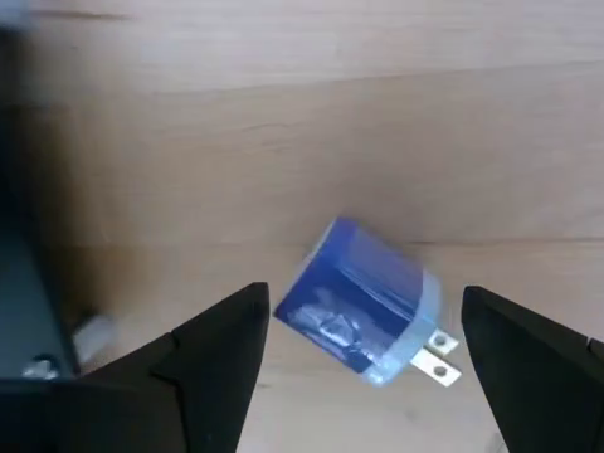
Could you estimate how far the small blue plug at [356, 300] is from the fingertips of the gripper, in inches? Roughly 0.5 in.
